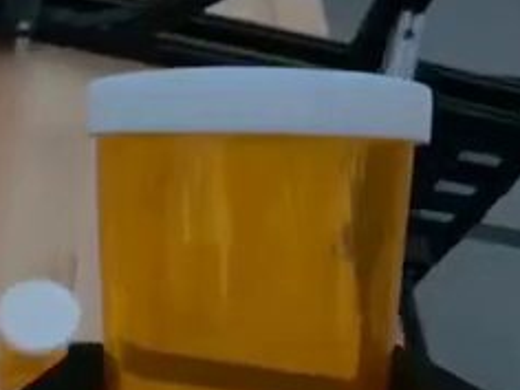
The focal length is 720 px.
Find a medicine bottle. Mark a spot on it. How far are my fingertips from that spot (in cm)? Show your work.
Where the fingertips would meet: pixel (245, 384), depth ≈ 11.0 cm
Medicine bottle: pixel (245, 333), depth ≈ 8.8 cm
Ahead = object depth - fingertip depth = 8.8 - 11.0 = -2.2 cm
Right of the fingertips ≈ -0.2 cm
Down from the fingertips ≈ -1.0 cm
Total distance = √(ahead² + right² + down²) = √((-2.2)² + (-0.2)² + (-1.0)²) = 2.4 cm
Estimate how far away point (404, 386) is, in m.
0.091
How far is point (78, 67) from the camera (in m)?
0.626
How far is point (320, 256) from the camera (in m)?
0.087
